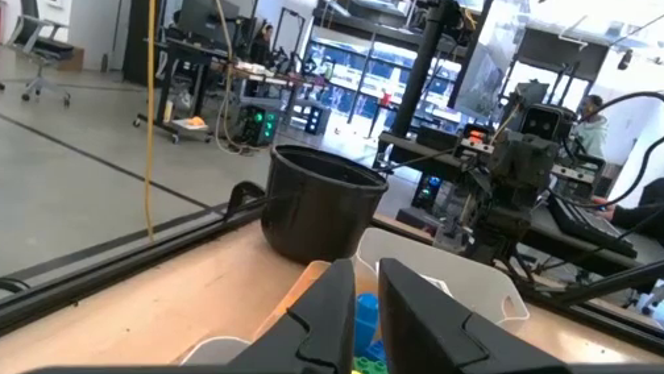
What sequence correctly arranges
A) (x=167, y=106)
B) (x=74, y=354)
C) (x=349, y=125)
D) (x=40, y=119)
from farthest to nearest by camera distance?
(x=349, y=125), (x=167, y=106), (x=40, y=119), (x=74, y=354)

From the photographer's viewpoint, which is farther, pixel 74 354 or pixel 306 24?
pixel 306 24

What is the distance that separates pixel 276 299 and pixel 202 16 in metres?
4.543

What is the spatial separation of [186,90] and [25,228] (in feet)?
10.350

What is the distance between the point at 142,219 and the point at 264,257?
7.215 ft

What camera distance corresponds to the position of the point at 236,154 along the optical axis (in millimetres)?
4584

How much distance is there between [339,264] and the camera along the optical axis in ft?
0.337

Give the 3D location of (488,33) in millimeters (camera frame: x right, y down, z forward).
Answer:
(390, -383, 1081)

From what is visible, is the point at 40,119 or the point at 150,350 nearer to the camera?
the point at 150,350

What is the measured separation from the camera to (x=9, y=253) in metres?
1.808

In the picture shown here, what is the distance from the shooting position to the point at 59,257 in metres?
1.897

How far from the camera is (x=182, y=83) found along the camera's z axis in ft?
15.848

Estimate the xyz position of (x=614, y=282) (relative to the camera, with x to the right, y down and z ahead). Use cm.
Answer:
(44.3, 15.0, 66.9)

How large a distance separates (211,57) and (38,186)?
2.445m

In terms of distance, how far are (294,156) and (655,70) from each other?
5.410 metres

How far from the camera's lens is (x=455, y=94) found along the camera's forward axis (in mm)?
1053

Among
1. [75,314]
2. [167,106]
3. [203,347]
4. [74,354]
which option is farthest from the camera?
[167,106]

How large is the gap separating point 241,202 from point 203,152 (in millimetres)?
3772

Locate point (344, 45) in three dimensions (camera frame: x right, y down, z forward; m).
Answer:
(0.147, -1.690, 5.150)

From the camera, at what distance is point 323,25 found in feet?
17.901

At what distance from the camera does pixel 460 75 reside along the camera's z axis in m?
1.045

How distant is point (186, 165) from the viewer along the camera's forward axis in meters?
3.734

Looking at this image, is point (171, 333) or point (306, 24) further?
point (306, 24)
